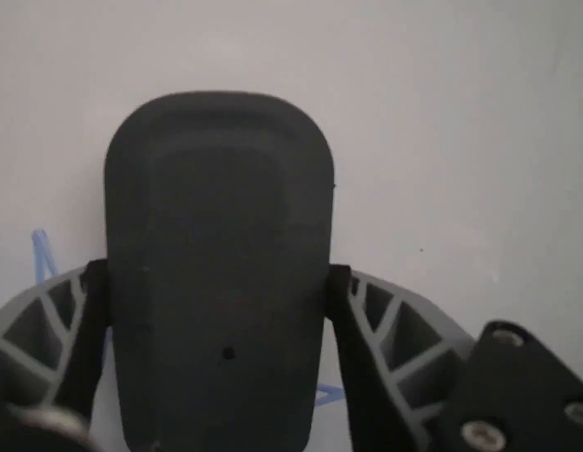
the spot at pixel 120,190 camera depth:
9 centimeters
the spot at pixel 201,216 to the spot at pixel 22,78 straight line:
7 centimeters
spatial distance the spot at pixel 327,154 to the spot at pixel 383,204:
4 centimeters
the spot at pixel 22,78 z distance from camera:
10 centimeters
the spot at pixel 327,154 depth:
10 centimeters
